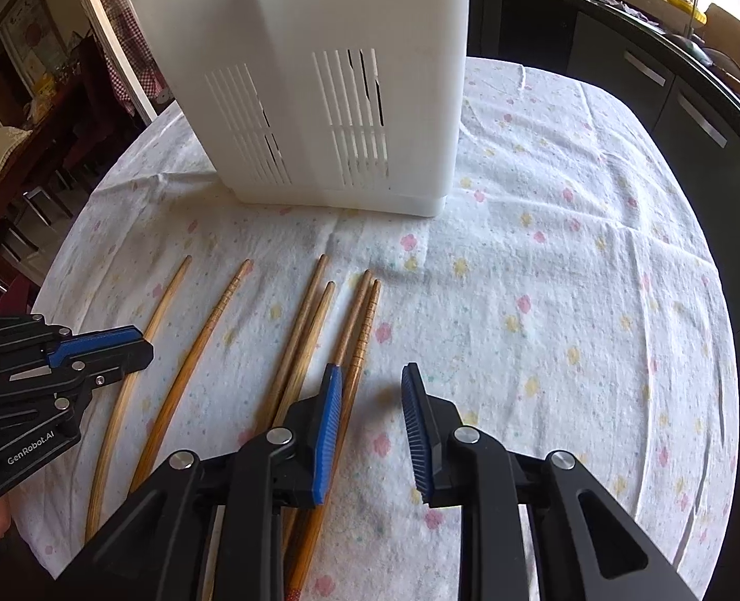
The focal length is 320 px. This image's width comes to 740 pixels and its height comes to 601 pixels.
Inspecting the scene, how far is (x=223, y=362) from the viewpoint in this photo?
5.62 inches

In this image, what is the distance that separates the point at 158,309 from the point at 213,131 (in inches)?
4.19

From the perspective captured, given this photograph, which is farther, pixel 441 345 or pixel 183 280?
pixel 183 280

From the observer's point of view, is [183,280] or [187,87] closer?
[187,87]

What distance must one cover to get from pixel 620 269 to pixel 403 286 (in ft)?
0.416

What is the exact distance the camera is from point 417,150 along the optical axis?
0.413 feet

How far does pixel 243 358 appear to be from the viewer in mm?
143

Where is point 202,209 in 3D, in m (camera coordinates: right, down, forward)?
(-0.116, -0.063, 0.194)

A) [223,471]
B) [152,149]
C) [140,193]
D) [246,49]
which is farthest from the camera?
[152,149]

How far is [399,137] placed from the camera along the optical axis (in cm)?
12.2

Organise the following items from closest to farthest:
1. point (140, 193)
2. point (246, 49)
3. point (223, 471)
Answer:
point (223, 471) < point (246, 49) < point (140, 193)

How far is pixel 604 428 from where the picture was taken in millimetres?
108

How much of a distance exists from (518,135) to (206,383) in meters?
0.259

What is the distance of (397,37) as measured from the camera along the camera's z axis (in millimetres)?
80

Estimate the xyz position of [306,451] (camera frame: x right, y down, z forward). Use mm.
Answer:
(-16, 37, 72)

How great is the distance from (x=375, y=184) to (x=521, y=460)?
133 mm

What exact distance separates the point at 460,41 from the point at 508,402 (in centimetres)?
14.0

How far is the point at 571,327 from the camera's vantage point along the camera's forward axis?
132 millimetres

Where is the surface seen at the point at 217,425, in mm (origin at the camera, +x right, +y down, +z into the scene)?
(-71, 58, 129)

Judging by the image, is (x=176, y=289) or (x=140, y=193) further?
(x=140, y=193)

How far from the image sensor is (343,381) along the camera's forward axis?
0.134 meters

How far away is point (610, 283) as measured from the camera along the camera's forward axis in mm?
138

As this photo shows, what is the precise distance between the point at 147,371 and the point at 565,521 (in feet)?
0.629
